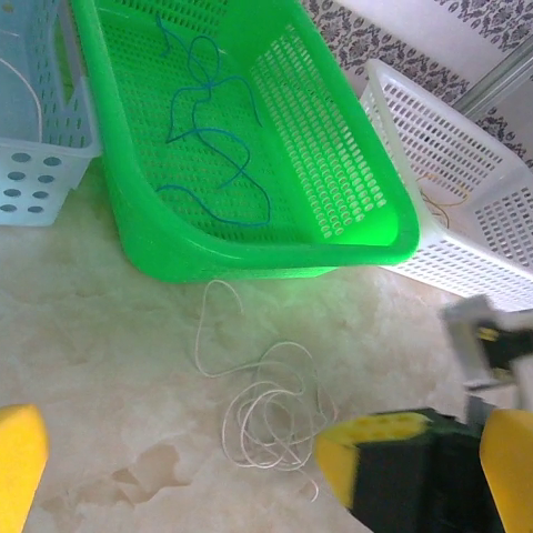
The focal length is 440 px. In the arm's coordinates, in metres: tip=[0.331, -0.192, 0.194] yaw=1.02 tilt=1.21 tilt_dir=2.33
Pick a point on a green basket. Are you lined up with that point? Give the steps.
Green basket: pixel (247, 259)
Going straight down, the gripper lands at: (54, 530)
Gap right in the image ≈ 0.042 m
Gap up in the image ≈ 0.123 m
Image right, in the arm's axes = (cos(yaw), sin(yaw)) = (cos(1.02), sin(1.02)) = (0.523, 0.852)
Image up, in the arm's axes = (-sin(yaw), cos(yaw)) = (-0.852, 0.523)
Move = gap right · image right + gap up · image up = 0.042 · (0.523, 0.852) + 0.123 · (-0.852, 0.523) = (-0.083, 0.100) m
Target = tip + move = (0.331, -0.192) + (-0.083, 0.100) = (0.248, -0.092) m
Length of the move = √((-0.083)² + 0.100²) = 0.130 m
Lined up (within 0.02 m)? 0.130 ≥ 0.02, so no
